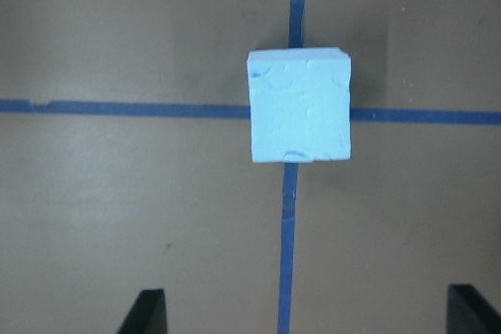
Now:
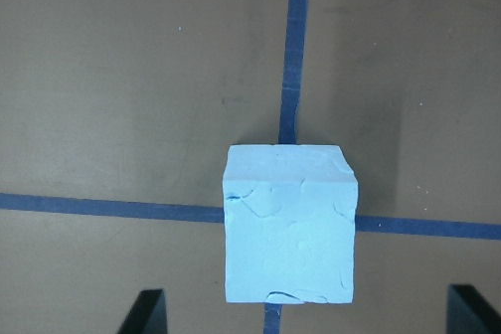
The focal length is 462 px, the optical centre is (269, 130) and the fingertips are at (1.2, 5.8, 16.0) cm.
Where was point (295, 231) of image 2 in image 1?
[304, 100]
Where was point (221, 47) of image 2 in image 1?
out of view
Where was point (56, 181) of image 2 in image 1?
[111, 88]
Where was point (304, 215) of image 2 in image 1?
[310, 87]
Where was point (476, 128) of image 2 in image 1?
[449, 29]
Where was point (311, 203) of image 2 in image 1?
[315, 77]
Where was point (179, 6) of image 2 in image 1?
out of view
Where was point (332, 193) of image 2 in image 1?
[331, 68]
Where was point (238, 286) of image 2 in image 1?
[261, 148]
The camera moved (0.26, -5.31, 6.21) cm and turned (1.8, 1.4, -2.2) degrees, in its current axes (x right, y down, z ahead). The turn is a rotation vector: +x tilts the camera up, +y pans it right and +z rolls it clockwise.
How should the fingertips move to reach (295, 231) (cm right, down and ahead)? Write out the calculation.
In image 1: (304, 100)
Lens distortion: small
With the camera's turn undone = (304, 100) rotated by (-1.8, -1.4, 2.2) degrees = (293, 116)
Disparity in y = 116 - 231 = -115 px
Pixels from centre = 116 - 130 = -14 px
Depth = (focal length * move down - pixels from centre * move ahead) / disparity = (462 * (-5.31) - (-14) * 6.21) / (-115) = (-2453.22 - (-86.94)) / (-115) = -2366.28 / (-115) = 20.6 cm
Right of the camera = (x - centre x) * depth / focal length = (295 - 269) * 20.6 / 462 = 1.2 cm
Down from the camera = (y - centre y) * depth / focal length = (231 - 130) * 20.6 / 462 = 4.5 cm
From the fingertips = (right, down, depth) - fingertips = (1.2, 4.5, 20.6) - (1.2, 5.8, 16.0) = (0.0, -1.3, 4.6) cm
Between the fingers? no
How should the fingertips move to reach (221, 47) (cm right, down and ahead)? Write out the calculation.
In image 1: out of view, so can't triangulate
Depth by eye: about 24.3 cm
Right of the camera = (x - centre x) * depth / focal length = (221 - 269) * 24.3 / 462 = -2.5 cm
Down from the camera = (y - centre y) * depth / focal length = (47 - 130) * 24.3 / 462 = -4.4 cm
From the fingertips = (right, down, depth) - fingertips = (-2.5, -4.4, 24.3) - (1.2, 5.8, 16.0) = (-3.7, -10.2, 8.3) cm
Between the fingers? no
